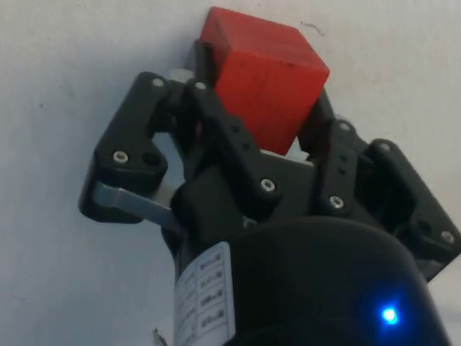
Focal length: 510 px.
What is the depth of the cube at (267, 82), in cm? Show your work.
True size: about 4.9 cm
Opposite edges: (214, 52), (312, 107)
Size in pixels = sqrt((312 - 214)^2 + (107 - 52)^2) = 112 px
Distance from the camera = focal length * true size / size in pixels = 510 * 4.9 / 112 = 22.3 cm
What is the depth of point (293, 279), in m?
0.11
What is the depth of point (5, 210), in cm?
30.5
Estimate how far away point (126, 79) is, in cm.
26.7
